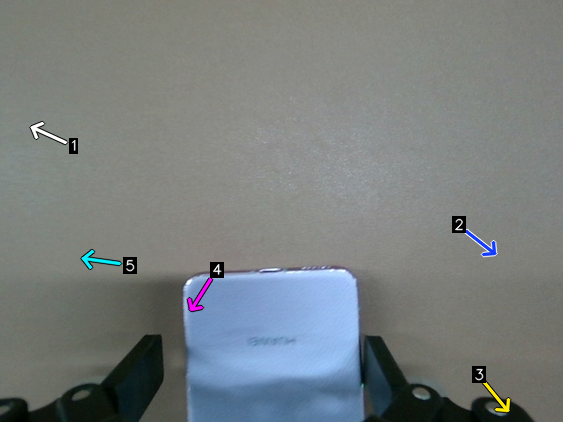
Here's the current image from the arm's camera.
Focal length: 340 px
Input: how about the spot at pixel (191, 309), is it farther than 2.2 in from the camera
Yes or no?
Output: Yes.
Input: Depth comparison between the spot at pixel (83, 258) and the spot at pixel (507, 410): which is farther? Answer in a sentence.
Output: Between the spot at pixel (83, 258) and the spot at pixel (507, 410), the more distant from the lens is the spot at pixel (83, 258).
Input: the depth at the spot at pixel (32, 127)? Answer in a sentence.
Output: From where the picture was taken, the spot at pixel (32, 127) is about 6.2 in away.
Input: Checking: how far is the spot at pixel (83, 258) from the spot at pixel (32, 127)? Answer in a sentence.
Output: Taking depth into account, the spot at pixel (83, 258) and the spot at pixel (32, 127) are 2.6 in apart.
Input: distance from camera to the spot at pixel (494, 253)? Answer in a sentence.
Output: The camera is separated from the spot at pixel (494, 253) by 6.3 in.
